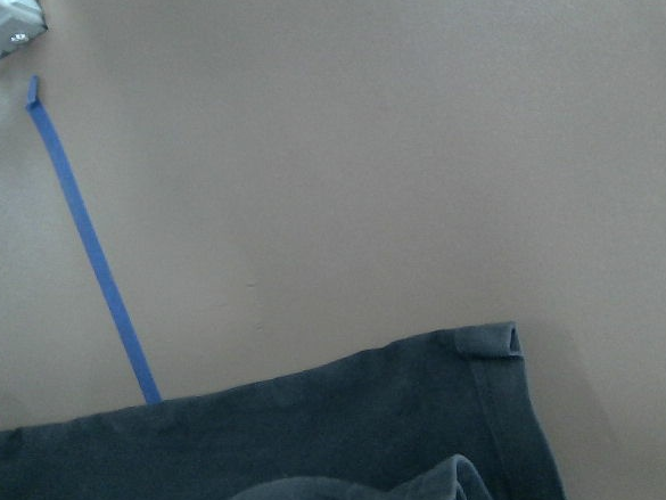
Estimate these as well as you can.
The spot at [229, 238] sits 10in from the camera.
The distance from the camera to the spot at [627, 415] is 8in.
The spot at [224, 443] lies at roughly 10in from the camera.
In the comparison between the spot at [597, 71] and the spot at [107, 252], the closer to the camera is the spot at [597, 71].
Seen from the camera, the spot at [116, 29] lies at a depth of 10in.
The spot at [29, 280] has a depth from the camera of 11in.
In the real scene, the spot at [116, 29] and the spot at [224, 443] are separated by 8in, point to point.
